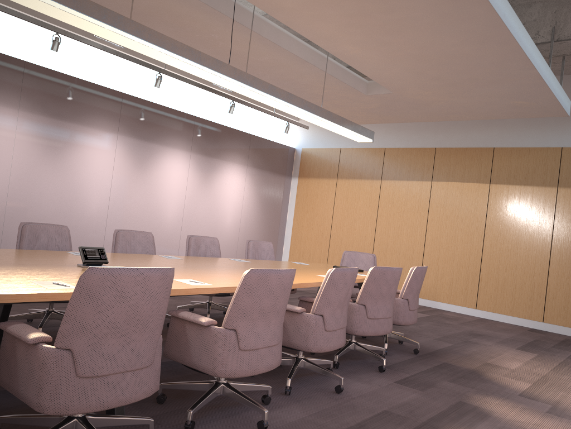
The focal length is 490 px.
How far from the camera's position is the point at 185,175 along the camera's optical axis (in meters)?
9.23

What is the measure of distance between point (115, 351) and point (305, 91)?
5.38 m

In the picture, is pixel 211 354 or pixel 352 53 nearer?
pixel 211 354

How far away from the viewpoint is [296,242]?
37.5 feet

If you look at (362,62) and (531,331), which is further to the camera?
(531,331)

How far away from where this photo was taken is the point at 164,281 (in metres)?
2.31

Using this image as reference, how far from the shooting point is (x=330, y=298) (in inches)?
142

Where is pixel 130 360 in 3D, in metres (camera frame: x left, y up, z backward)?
(0.70, -0.66, -2.22)

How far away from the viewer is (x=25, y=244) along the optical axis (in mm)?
4466

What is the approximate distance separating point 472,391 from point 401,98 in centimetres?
394

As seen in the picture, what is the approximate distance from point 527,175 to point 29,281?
26.6 feet

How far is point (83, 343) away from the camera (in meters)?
2.07

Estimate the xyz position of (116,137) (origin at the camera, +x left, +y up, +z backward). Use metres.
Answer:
(2.76, 1.25, -8.06)

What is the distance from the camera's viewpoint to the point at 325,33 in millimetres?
4793

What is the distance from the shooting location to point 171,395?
10.8 ft

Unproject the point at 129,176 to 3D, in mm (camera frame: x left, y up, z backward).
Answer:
(2619, 632, -8308)

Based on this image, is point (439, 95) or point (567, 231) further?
point (567, 231)

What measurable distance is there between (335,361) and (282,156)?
750 centimetres

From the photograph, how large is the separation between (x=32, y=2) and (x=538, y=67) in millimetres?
4668

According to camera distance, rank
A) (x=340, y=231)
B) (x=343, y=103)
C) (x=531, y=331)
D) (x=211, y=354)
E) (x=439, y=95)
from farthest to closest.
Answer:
(x=340, y=231) → (x=531, y=331) → (x=343, y=103) → (x=439, y=95) → (x=211, y=354)

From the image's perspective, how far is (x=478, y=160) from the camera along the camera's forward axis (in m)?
9.04

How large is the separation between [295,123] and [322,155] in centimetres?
179

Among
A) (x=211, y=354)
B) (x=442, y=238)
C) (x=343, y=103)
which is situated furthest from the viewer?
(x=442, y=238)
